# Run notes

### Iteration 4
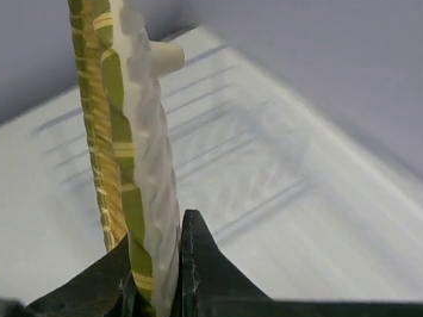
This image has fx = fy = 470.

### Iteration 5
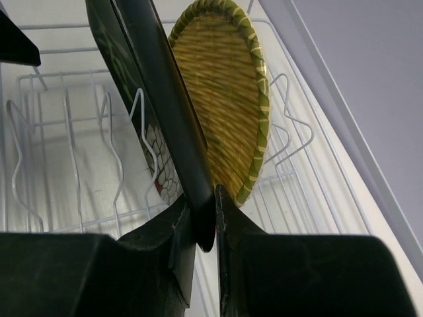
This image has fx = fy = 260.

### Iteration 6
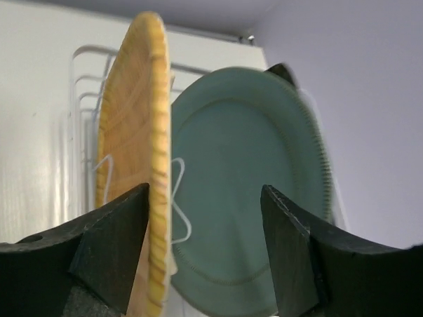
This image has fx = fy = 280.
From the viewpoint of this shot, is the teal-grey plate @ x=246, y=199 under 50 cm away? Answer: Yes
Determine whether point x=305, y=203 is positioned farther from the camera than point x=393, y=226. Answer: No
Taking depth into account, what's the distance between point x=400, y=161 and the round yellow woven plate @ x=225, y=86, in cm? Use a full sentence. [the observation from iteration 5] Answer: The 3D distance between point x=400, y=161 and the round yellow woven plate @ x=225, y=86 comes to 24.4 cm.
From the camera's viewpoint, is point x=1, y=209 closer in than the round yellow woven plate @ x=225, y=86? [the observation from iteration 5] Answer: No
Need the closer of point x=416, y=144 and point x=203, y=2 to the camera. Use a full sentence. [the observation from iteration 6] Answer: The nearer to the camera, of point x=416, y=144 and point x=203, y=2, is point x=416, y=144.
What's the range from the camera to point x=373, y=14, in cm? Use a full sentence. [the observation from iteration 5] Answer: The camera sees point x=373, y=14 at a depth of 28.0 cm.
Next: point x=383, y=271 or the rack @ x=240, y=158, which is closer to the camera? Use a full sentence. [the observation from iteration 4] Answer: Comparing point x=383, y=271 with the rack @ x=240, y=158, the nearer to the camera is point x=383, y=271.
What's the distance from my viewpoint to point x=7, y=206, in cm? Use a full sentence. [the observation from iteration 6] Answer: The depth of point x=7, y=206 is 26.7 cm.
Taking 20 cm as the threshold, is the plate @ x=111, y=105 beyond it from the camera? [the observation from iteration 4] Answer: No
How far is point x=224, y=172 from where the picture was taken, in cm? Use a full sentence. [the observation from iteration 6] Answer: The camera is separated from point x=224, y=172 by 25.0 cm.
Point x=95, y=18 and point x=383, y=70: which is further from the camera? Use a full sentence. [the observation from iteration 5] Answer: Between point x=95, y=18 and point x=383, y=70, the greater distance from the camera belongs to point x=383, y=70.
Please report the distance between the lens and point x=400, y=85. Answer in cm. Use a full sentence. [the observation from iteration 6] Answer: Point x=400, y=85 sits 35.3 cm from the camera.
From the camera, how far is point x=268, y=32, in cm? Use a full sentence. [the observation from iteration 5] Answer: Looking through the camera, point x=268, y=32 is about 41.1 cm away.
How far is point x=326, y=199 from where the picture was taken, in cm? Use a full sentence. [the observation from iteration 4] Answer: From where the picture was taken, point x=326, y=199 is about 62.2 cm away.
